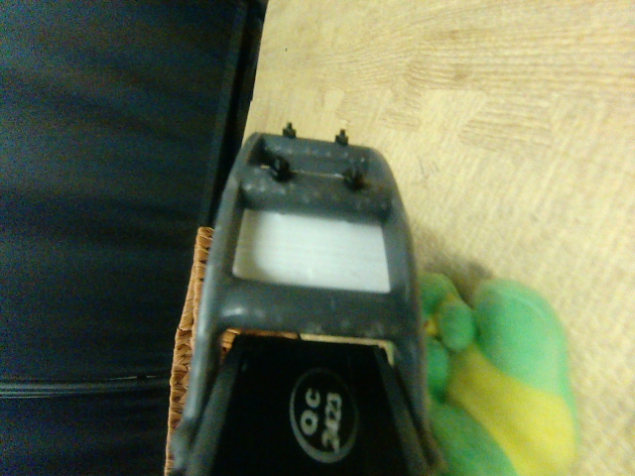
1. Estimate depth: the surface at (112, 17). Use mm. Use a full sentence.
Seen from the camera, the surface at (112, 17) lies at a depth of 477 millimeters.
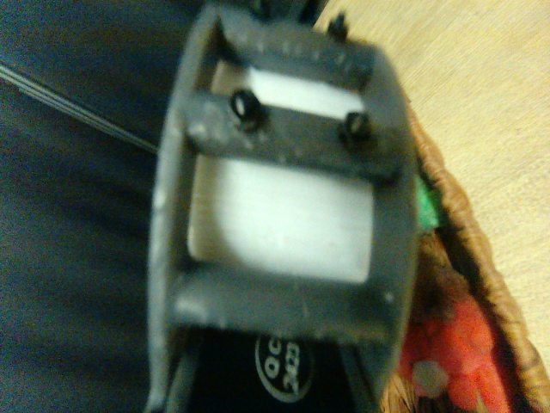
2. Estimate depth: the surface at (487, 138). Use mm. Use a full sentence.
Seen from the camera, the surface at (487, 138) lies at a depth of 181 millimeters.
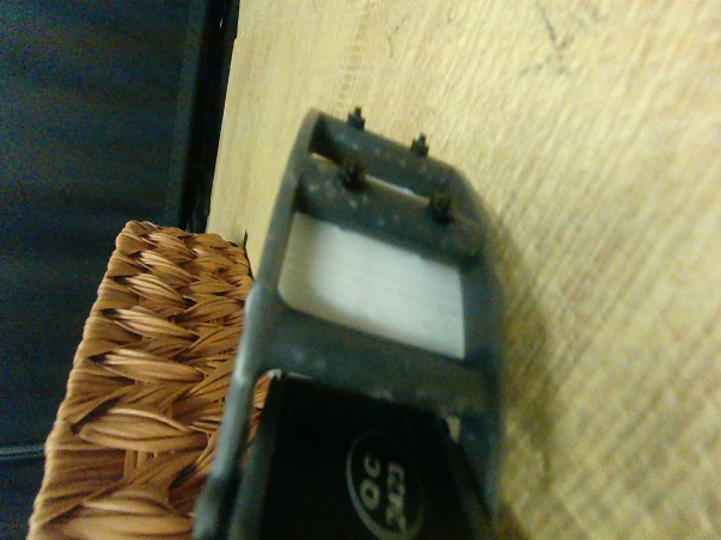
3. Estimate depth: the surface at (95, 213). Use mm. Use a full sentence.
Seen from the camera, the surface at (95, 213) lies at a depth of 435 millimeters.
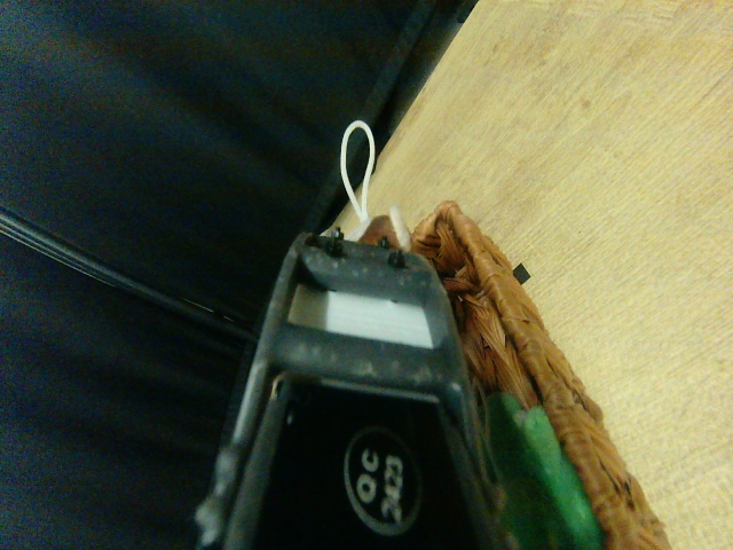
4. Estimate depth: the surface at (641, 392). Use mm. Use a full sentence.
Seen from the camera, the surface at (641, 392) lies at a depth of 148 millimeters.
